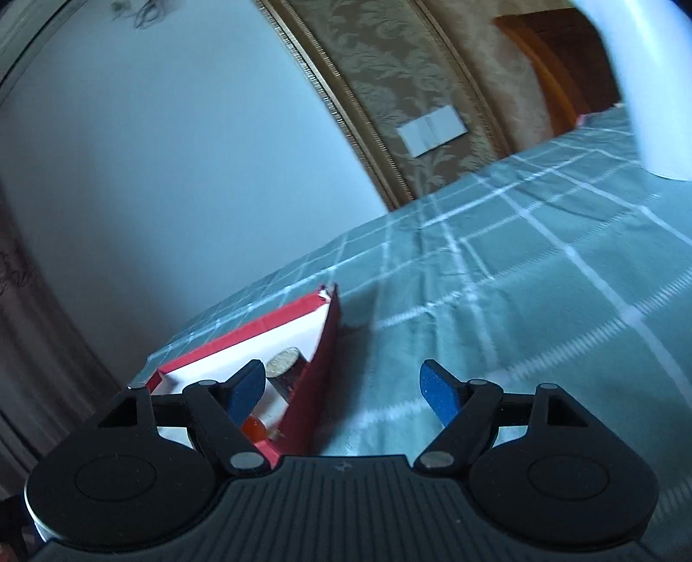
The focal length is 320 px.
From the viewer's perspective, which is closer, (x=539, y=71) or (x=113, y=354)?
(x=539, y=71)

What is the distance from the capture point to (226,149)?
0.803 meters

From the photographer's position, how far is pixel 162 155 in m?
0.795

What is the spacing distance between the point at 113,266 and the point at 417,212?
0.976 m

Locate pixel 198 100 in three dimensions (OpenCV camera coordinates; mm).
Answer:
(-411, -541, 745)

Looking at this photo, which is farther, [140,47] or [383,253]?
[140,47]

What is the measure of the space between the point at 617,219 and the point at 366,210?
0.725m

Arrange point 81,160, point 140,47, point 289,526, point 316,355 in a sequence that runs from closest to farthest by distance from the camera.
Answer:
point 289,526
point 316,355
point 140,47
point 81,160

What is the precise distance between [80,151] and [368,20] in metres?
1.000

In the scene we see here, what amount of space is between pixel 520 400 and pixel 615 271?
0.157 meters

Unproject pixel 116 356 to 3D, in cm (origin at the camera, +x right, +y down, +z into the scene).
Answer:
(-86.3, 25.7, 99.9)

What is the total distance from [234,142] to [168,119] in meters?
0.233

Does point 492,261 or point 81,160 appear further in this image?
point 81,160

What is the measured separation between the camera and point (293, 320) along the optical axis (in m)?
0.348

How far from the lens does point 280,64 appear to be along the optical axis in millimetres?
722

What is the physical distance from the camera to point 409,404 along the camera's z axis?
0.594 feet

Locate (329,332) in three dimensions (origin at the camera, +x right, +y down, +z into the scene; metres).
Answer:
(-0.011, 0.036, 0.270)

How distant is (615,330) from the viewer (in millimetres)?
129

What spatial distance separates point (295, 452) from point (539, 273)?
0.211 m

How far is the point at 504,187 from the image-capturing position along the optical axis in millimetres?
394

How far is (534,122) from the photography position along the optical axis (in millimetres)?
786

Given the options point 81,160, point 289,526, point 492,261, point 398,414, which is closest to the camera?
point 289,526

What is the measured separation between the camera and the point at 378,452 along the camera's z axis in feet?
0.530
